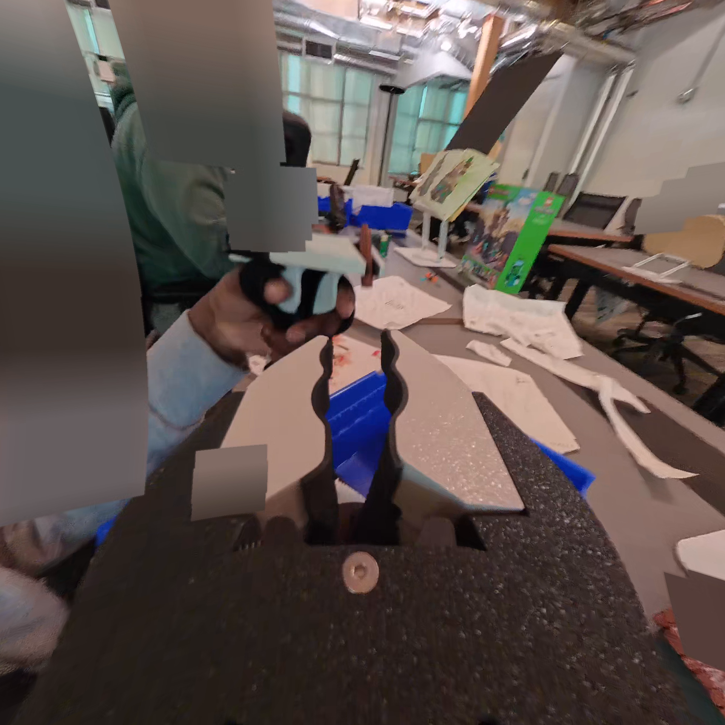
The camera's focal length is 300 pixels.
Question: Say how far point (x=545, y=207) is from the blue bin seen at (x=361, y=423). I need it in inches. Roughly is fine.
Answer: 30 in

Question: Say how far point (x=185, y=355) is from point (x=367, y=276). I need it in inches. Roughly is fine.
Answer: 7 in

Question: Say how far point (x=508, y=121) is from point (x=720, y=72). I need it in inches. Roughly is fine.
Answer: 197 in

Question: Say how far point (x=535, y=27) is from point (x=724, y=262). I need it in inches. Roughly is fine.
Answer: 144 in

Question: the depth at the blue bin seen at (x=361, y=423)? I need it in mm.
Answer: 342 mm

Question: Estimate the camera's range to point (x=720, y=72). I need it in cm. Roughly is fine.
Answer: 333 cm

